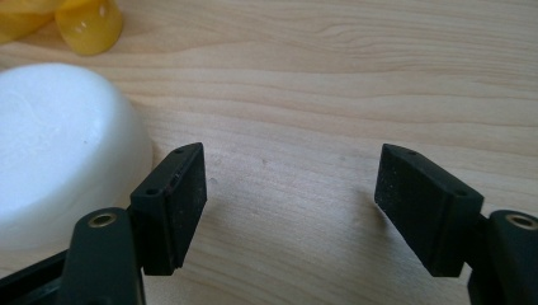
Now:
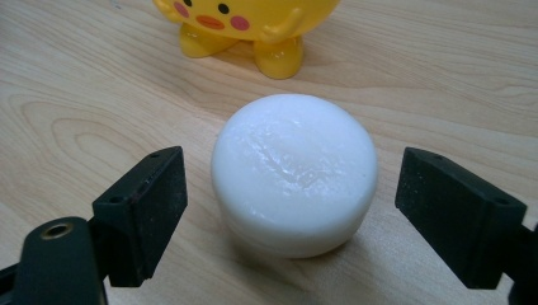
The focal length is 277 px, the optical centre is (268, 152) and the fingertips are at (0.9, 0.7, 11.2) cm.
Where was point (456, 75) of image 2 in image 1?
[281, 23]
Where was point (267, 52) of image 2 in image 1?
[67, 26]
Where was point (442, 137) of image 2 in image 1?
[257, 89]
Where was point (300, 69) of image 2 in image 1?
[116, 41]
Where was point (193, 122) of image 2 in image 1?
out of view
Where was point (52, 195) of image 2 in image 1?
out of view
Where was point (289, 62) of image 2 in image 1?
[96, 35]
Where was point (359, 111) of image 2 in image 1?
[174, 76]
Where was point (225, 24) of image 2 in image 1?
out of view
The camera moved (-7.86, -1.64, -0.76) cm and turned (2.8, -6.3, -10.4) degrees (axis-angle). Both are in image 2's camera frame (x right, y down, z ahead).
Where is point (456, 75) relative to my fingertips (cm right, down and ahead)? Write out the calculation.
In image 1: (281, 23)
Lens distortion: small
With the camera's turn undone = (281, 23) rotated by (-2.8, 6.3, 10.4) degrees = (333, 44)
Shift in x = 333 − 456 = -123 px
Pixels from centre = 333 − 268 = 65 px
Depth = (focal length × move right − pixels from centre × move ahead) / shift = (277 × (-7.86) − 65 × (-0.76)) / (-123) = (-2177.22 − (-49.4)) / (-123) = -2127.82 / (-123) = 17.3 cm
Right of the camera ≈ 11.9 cm
Down from the camera ≈ -4.8 cm
Offset = (right, down, depth) − fingertips = (11.9, -4.8, 17.3) − (0.9, 0.7, 11.2) = (11.0, -5.5, 6.1) cm
Between the fingers? no
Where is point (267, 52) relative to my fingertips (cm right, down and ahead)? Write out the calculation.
In image 1: (67, 26)
Lens distortion: small
With the camera's turn undone = (67, 26) rotated by (-2.8, 6.3, 10.4) degrees = (136, 21)
Shift in x = 136 − 267 = -131 px
Pixels from centre = 136 − 268 = -132 px
Depth = (focal length × move right − pixels from centre × move ahead) / shift = (277 × (-7.86) − (-132) × (-0.76)) / (-131) = (-2177.22 − 100.32) / (-131) = -2277.54 / (-131) = 17.4 cm
Right of the camera = (x − centre x) × depth / focal length = (267 − 268) × 17.4 / 277 = -0.1 cm
Down from the camera = (y − centre y) × depth / focal length = (52 − 152) × 17.4 / 277 = -6.3 cm
Offset = (right, down, depth) − fingertips = (-0.1, -6.3, 17.4) − (0.9, 0.7, 11.2) = (-1.0, -7.0, 6.2) cm
Between the fingers? no
